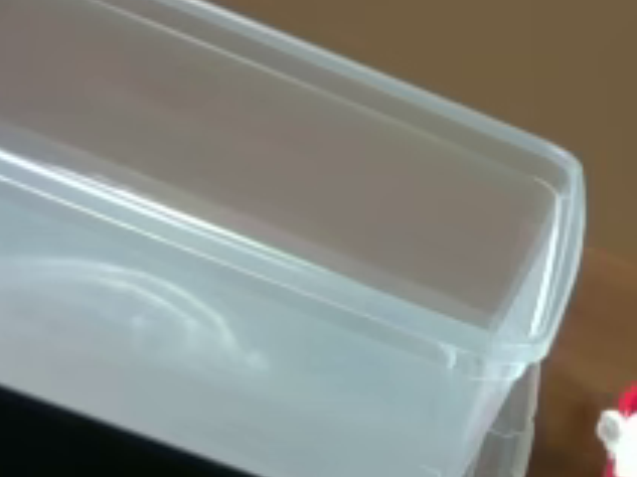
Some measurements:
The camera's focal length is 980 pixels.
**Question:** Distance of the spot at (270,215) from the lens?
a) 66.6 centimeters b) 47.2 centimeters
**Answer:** b

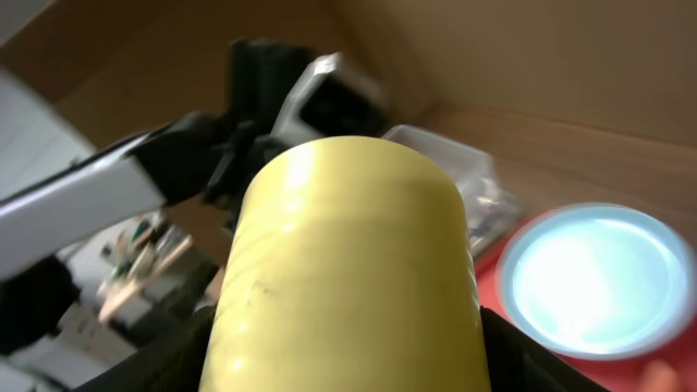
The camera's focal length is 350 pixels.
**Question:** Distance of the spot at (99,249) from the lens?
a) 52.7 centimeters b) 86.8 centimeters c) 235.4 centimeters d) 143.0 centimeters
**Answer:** c

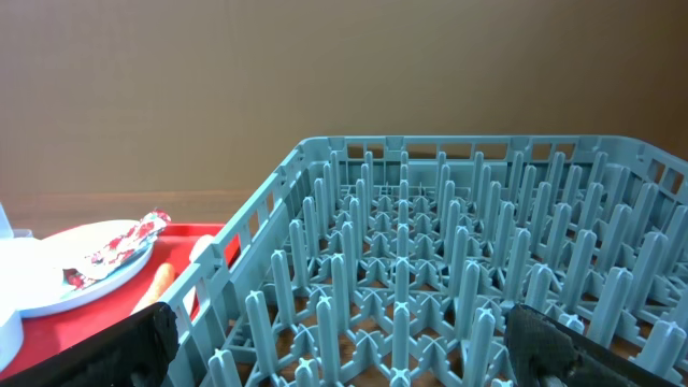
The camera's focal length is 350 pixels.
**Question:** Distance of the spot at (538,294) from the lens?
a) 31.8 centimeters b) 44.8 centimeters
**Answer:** a

